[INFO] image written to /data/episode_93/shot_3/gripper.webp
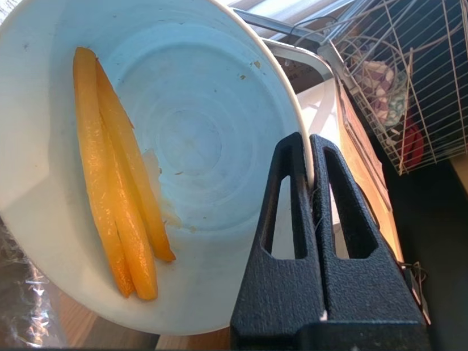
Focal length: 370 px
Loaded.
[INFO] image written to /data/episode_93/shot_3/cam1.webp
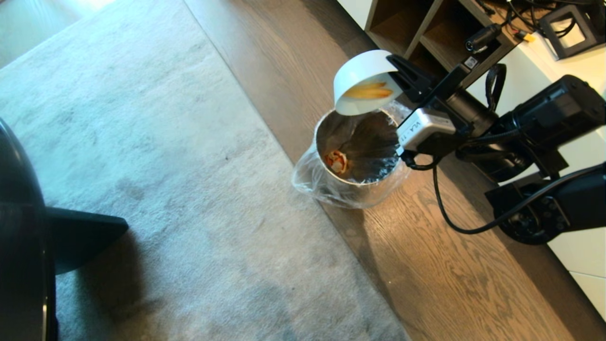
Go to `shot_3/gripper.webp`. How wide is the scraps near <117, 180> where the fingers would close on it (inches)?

roughly 0.9 in

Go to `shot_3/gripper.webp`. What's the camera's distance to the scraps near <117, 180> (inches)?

roughly 5.8 in

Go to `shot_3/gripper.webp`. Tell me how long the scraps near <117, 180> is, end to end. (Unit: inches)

roughly 4.0 in

